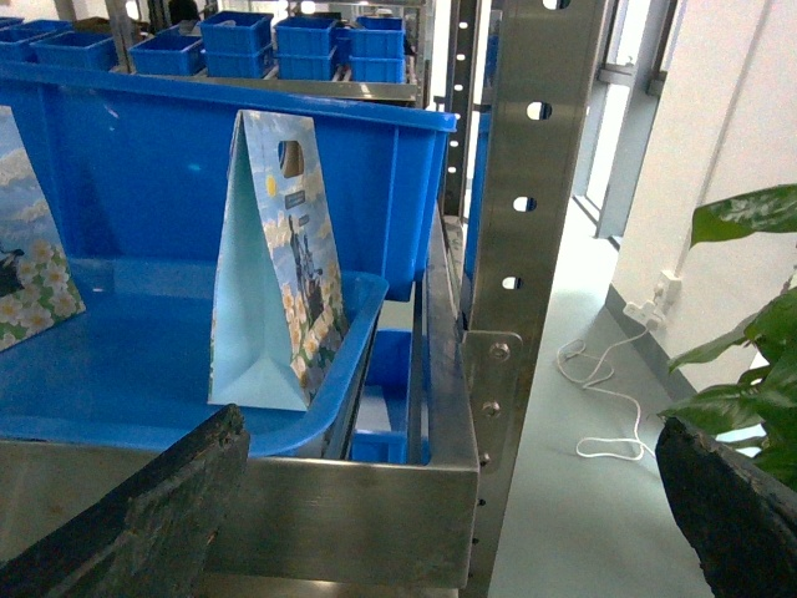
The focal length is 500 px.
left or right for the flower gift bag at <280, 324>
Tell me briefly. Left!
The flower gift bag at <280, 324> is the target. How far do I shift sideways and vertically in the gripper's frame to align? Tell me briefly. Move 0.080 meters left and 0.069 meters down.
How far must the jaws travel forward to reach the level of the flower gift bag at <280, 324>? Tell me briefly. 0.145 meters or so.
